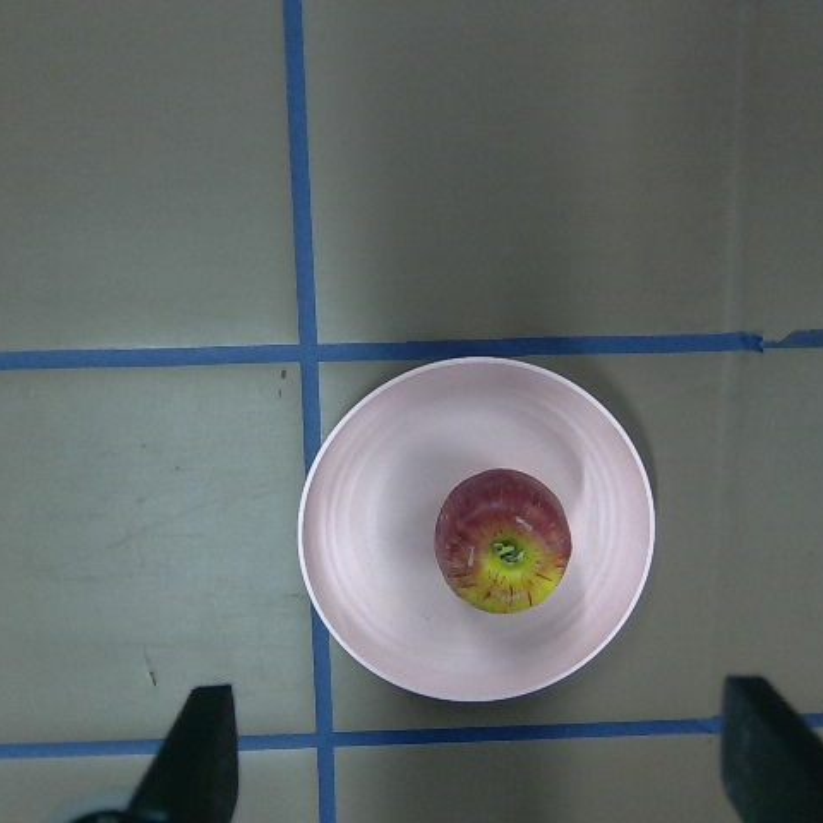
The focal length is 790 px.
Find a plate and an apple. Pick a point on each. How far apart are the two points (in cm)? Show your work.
Plate: at (446, 420), depth ≈ 45.5 cm
Apple: at (503, 532), depth ≈ 39.9 cm
Offset across the image ≈ 6.1 cm
Depth offset = 45.5 - 39.9 = 5.6 cm
Total distance = sqrt(offset across the image^2 + depth offset^2) = sqrt(6.1^2 + 5.6^2) = 8.3 cm
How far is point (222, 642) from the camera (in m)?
0.479
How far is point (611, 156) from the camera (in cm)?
43.5
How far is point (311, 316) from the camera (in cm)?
44.7
